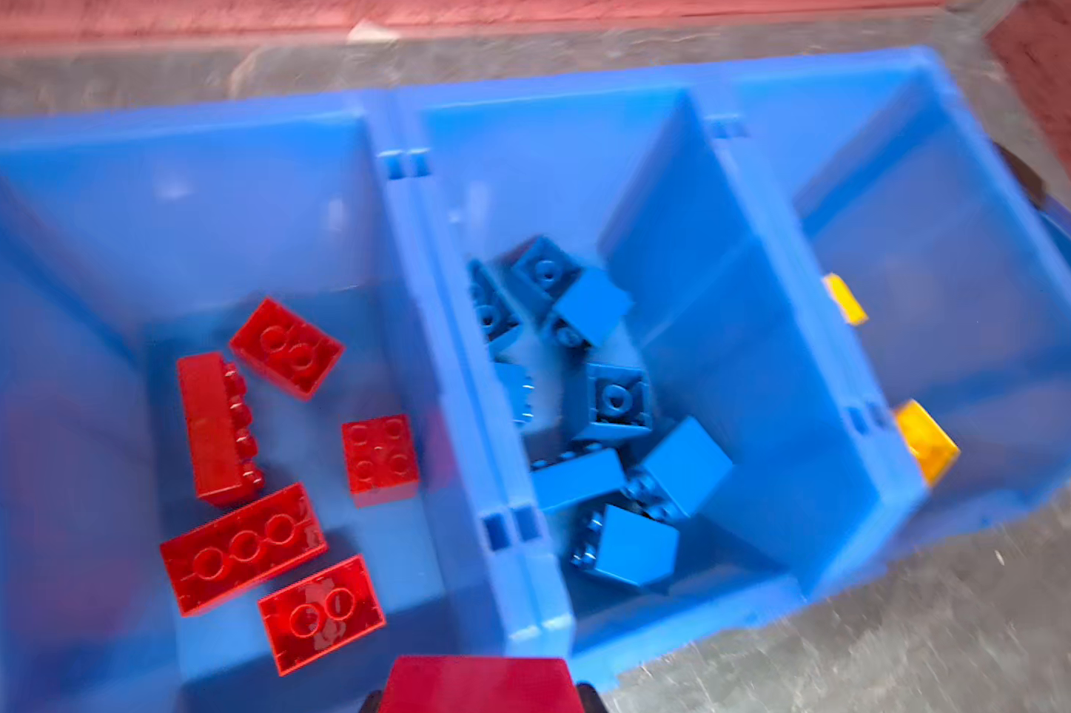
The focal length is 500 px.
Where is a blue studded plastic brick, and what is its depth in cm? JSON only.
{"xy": [624, 550], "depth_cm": 24.4}
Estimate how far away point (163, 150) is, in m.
0.18
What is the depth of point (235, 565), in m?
0.23
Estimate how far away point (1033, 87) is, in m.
0.51
